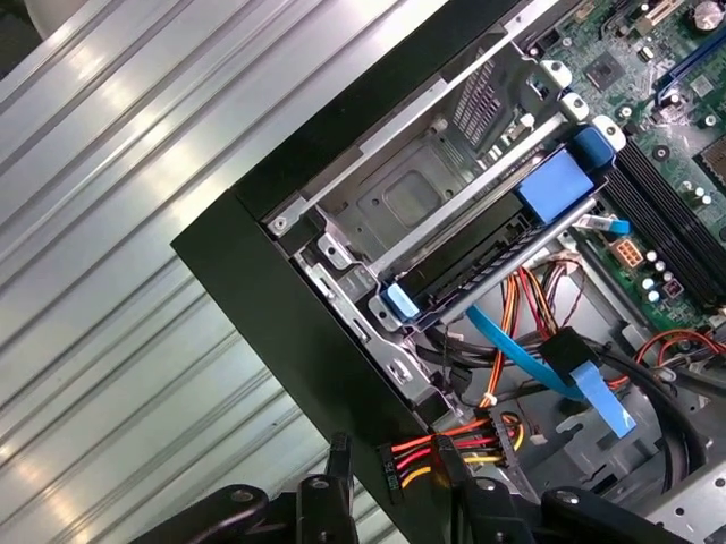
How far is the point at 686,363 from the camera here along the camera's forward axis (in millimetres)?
310

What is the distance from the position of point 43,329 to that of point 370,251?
0.964 feet

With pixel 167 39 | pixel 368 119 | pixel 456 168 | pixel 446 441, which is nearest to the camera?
pixel 446 441

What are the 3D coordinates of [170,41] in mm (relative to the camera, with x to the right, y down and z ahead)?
(-161, -198, 371)

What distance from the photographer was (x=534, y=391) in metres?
0.347

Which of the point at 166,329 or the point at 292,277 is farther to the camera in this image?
the point at 166,329

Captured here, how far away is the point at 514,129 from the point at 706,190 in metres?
0.180

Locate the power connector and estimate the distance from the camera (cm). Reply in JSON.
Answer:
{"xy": [391, 472], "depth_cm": 17.5}

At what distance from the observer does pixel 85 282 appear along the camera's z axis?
1.258 ft

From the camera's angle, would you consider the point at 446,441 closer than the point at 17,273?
Yes

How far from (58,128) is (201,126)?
0.415 ft

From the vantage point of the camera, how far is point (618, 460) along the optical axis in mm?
336

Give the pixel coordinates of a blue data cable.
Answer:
(516, 348)

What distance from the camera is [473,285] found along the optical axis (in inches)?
8.28

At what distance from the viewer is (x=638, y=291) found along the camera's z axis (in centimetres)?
32.9

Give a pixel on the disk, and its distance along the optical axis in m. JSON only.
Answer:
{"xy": [482, 253], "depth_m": 0.202}

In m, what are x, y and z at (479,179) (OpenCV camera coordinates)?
(0.052, -0.044, 0.200)

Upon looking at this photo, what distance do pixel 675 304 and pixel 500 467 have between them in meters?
0.233

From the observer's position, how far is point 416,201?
1.160ft

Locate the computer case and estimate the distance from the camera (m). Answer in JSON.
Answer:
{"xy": [285, 329], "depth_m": 0.189}

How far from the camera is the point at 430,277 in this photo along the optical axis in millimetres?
202
